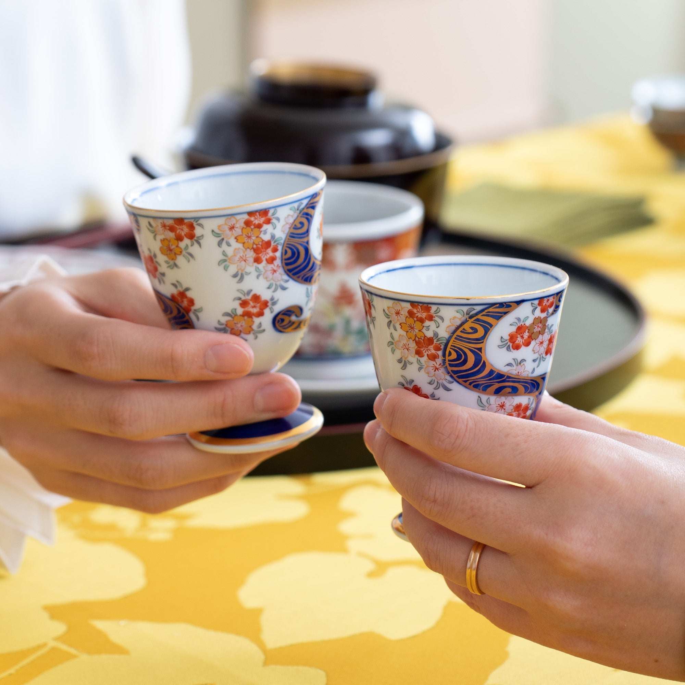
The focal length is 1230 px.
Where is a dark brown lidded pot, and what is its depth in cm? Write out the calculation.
Location: (324, 129)
Endpoints: (203, 107), (450, 152)
Span in pixels = sqrt((450 - 203)**2 + (152 - 107)**2) = 251 px
Physical span ~ 12.0 cm
Depth = focal length * physical span / span in pixels = 1230 * 12.0 / 251 = 58.8 cm
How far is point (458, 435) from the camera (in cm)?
33.4
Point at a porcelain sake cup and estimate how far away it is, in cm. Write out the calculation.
Location: (235, 261)
Endpoints: (216, 166), (272, 446)
Span in pixels = sqrt((272 - 216)**2 + (446 - 166)**2) = 286 px
Physical span ~ 8.7 cm
Depth = focal length * physical span / span in pixels = 1230 * 8.7 / 286 = 37.4 cm
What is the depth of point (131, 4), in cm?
77.2
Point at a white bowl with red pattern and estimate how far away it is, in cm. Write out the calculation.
Location: (465, 328)
Endpoints: (365, 312), (554, 341)
Span in pixels = sqrt((554 - 365)**2 + (341 - 312)**2) = 191 px
Physical span ~ 5.4 cm
Depth = focal length * physical span / span in pixels = 1230 * 5.4 / 191 = 34.8 cm
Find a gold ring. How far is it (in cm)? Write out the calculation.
Location: (474, 568)
Endpoints: (472, 594), (476, 542)
Span in pixels = sqrt((476 - 472)**2 + (594 - 542)**2) = 52 px
Physical span ~ 1.4 cm
Depth = focal length * physical span / span in pixels = 1230 * 1.4 / 52 = 33.1 cm
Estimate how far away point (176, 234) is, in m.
0.365
